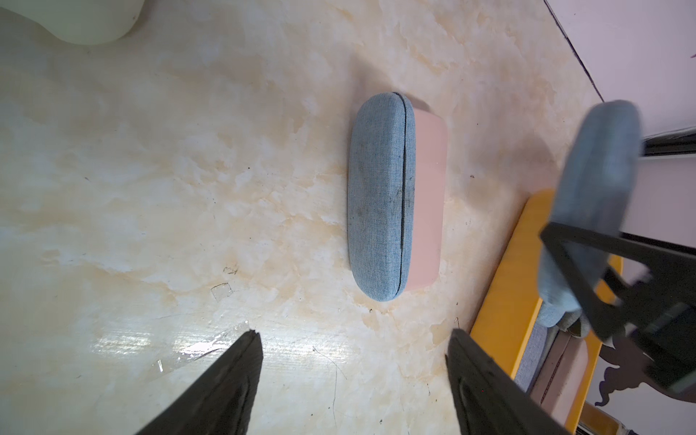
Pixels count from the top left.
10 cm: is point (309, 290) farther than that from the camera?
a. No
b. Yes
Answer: b
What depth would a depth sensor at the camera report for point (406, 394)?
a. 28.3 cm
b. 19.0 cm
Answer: a
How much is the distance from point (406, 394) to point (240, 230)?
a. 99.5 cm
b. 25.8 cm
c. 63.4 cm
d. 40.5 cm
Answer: b
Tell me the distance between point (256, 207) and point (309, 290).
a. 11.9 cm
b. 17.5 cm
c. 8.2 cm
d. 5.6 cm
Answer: c
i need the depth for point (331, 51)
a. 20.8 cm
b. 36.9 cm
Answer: a
